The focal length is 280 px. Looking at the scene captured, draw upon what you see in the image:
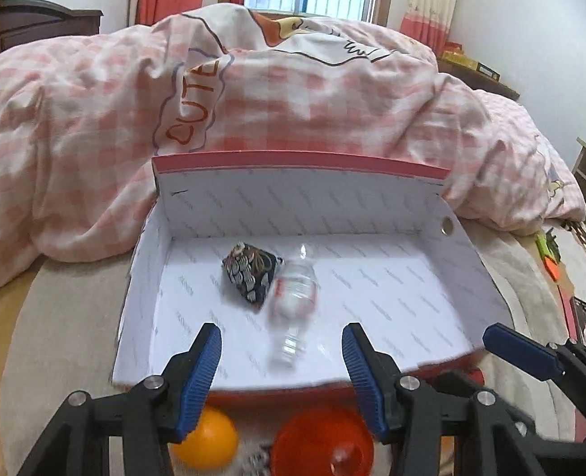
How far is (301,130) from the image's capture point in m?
0.224

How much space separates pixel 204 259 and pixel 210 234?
0.029m

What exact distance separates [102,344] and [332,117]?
10.57 inches

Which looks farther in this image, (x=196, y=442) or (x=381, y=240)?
(x=381, y=240)

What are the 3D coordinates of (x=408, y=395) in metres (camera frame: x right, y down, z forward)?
(0.035, 0.046, 0.066)

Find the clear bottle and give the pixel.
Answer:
(295, 297)

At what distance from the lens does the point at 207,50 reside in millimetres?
209

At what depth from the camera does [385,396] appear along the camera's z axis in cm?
6.8

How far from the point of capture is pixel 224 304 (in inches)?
8.04

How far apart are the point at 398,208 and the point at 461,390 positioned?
20.3 centimetres

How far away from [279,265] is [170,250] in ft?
0.338

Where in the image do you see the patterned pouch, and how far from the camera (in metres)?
[250, 272], 0.195 metres

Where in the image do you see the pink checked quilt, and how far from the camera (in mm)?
[94,127], 169 mm

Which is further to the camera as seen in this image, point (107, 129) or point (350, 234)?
point (350, 234)

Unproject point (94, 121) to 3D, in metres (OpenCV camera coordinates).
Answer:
(-0.160, -0.100, 0.167)

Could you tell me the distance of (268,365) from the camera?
17.3 cm

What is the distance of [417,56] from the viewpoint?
1.597ft

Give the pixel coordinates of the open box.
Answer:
[471, 279]

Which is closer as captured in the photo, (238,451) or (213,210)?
(238,451)

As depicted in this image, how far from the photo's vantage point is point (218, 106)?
0.215 m

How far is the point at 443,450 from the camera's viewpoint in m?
0.122
